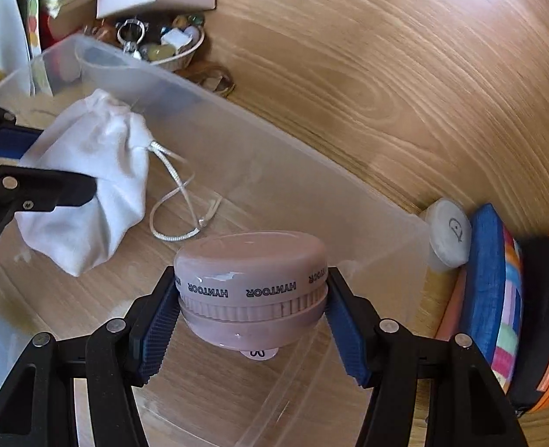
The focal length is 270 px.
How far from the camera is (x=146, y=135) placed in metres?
0.115

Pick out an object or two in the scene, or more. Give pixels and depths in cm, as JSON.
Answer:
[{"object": "pouch", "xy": [98, 178], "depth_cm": 10.4}, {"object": "white pebble", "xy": [449, 237], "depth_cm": 20.1}]

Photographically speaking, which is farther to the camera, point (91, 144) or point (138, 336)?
point (91, 144)

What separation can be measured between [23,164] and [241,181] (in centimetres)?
12.5

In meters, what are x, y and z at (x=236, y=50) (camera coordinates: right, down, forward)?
(-0.031, -0.151, 0.199)

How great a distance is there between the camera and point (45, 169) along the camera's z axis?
0.089m

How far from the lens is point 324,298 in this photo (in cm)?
9.9

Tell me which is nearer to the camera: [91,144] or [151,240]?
[91,144]

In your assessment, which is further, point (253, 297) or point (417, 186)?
point (417, 186)

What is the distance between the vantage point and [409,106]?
179 millimetres

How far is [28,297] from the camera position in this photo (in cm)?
10.8

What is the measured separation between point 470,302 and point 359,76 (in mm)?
194

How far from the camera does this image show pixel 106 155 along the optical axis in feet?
0.332

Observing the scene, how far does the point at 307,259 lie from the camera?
0.293 ft

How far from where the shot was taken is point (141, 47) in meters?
0.147

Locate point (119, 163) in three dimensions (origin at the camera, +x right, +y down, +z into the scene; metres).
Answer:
(-0.071, -0.027, 0.106)

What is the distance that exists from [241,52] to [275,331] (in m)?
0.219

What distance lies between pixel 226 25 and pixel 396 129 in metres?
0.169
